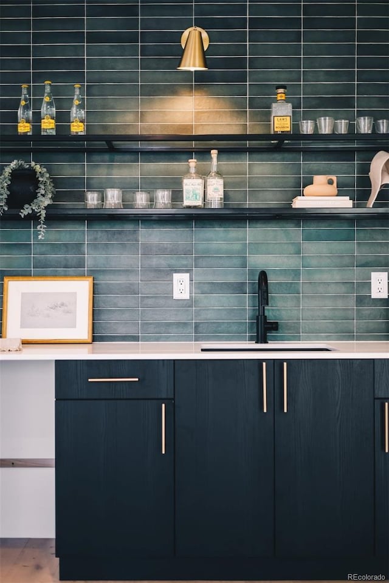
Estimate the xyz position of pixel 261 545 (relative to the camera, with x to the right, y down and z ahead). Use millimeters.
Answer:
(266, 1003, 2213)

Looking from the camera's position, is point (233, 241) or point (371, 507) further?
point (233, 241)

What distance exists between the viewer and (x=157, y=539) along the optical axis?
7.26ft

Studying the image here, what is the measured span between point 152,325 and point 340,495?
1.16 m

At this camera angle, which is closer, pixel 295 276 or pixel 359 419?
pixel 359 419

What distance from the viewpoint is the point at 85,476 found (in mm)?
2213

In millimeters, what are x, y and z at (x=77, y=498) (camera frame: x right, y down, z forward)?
(-463, 818, 2213)

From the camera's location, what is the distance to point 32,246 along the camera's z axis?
2777 mm

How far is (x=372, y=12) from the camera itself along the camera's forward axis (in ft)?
9.15

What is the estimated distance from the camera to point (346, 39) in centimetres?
278

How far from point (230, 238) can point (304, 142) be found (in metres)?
0.59

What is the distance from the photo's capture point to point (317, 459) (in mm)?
2211

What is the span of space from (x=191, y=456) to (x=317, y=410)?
530 millimetres

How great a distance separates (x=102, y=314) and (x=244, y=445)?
99 cm

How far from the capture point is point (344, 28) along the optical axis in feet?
9.12

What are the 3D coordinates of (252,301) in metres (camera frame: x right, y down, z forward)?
(0.29, 0.05, 2.77)

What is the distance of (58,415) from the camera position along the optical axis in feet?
7.25

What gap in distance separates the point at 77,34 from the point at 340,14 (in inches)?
51.6

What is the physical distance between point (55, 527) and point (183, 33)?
2.31m

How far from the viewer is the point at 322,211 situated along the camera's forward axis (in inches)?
99.7
